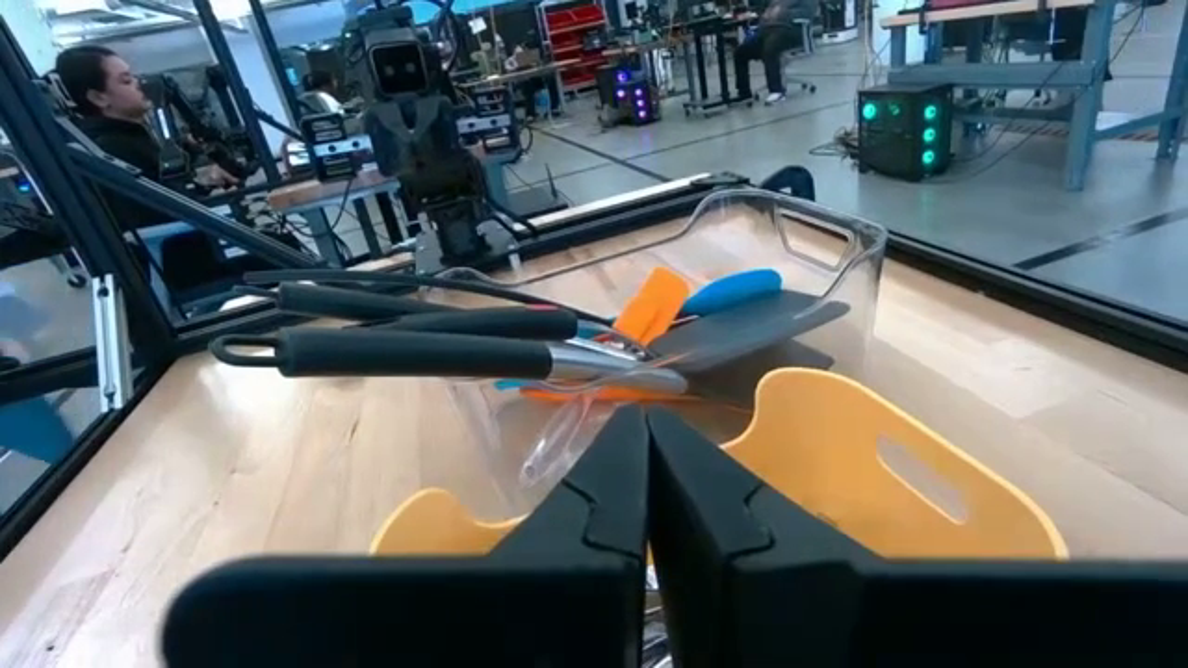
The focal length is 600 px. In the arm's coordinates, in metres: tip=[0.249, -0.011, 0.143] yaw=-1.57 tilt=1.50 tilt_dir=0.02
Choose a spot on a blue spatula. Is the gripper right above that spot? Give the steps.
Blue spatula: at (732, 294)
Spot straight below the gripper: below the picture
Error right in the picture: about 0.063 m
Error up in the picture: about 0.294 m
Picture right, in the arm's axes = (cos(yaw), sin(yaw)) = (cos(-1.57), sin(-1.57)) = (0.001, -1.000)
Picture up, in the arm's axes = (-sin(yaw), cos(yaw)) = (1.000, 0.001)
Move = error right * picture right + error up * picture up = 0.063 * (0.001, -1.000) + 0.294 * (1.000, 0.001) = (0.294, -0.063) m
New position = tip + move = (0.249, -0.011) + (0.294, -0.063) = (0.543, -0.074) m
Length of the move = sqrt(0.294^2 + (-0.063)^2) = 0.301 m
Lined up (within 0.02 m)? 0.301 >= 0.02, so no
